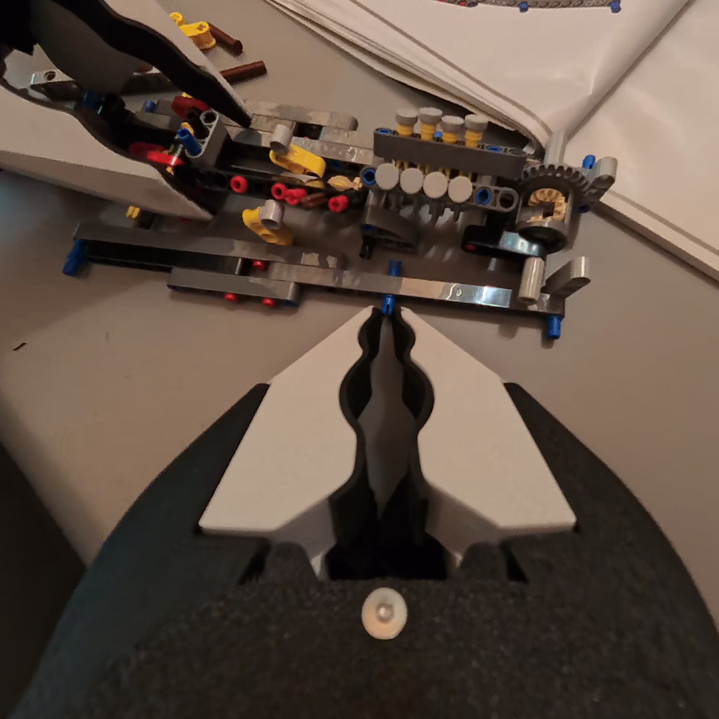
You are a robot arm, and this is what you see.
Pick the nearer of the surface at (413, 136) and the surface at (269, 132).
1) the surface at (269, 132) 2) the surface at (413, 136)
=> 2
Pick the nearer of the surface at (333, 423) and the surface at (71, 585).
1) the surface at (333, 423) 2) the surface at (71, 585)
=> 1
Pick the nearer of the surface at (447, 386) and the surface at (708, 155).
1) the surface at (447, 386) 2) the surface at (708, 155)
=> 1
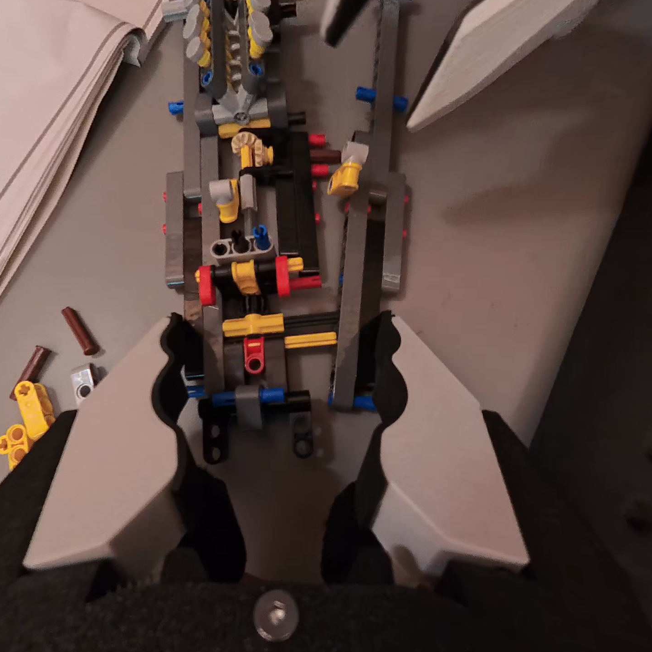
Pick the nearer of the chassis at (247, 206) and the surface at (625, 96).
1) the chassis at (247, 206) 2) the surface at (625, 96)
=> 1
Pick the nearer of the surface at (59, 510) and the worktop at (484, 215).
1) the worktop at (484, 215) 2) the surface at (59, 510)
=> 2
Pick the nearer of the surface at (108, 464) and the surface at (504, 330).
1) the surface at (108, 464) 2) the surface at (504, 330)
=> 1
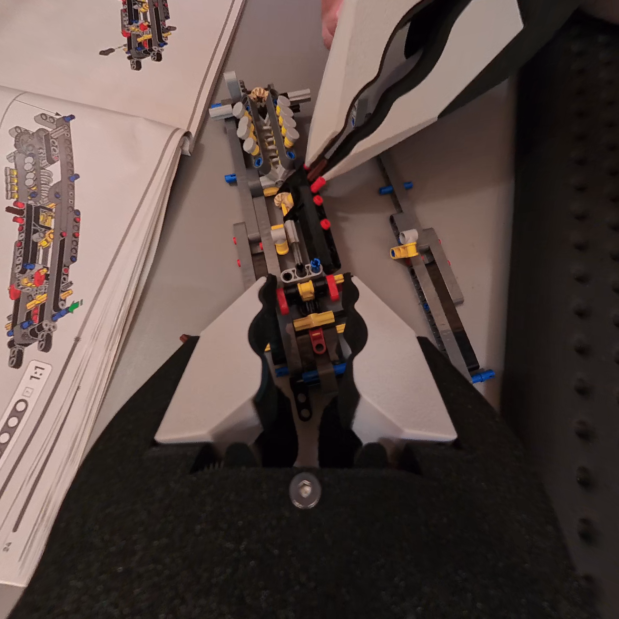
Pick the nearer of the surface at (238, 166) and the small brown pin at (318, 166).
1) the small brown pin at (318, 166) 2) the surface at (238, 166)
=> 1
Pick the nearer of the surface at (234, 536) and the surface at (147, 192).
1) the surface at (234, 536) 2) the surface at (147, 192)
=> 1
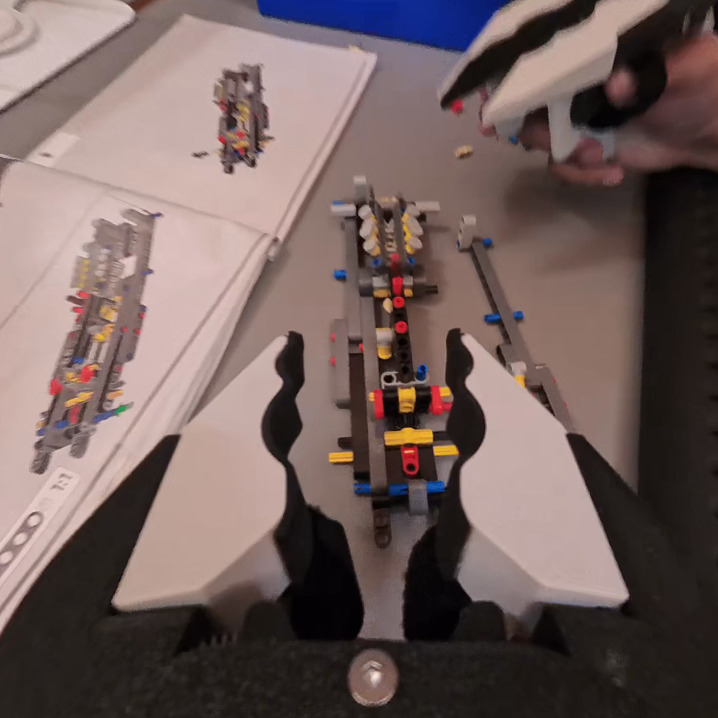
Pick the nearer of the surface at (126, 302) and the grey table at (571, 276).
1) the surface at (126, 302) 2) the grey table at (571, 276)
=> 1
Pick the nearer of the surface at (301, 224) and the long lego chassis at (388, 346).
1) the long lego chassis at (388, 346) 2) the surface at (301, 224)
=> 1
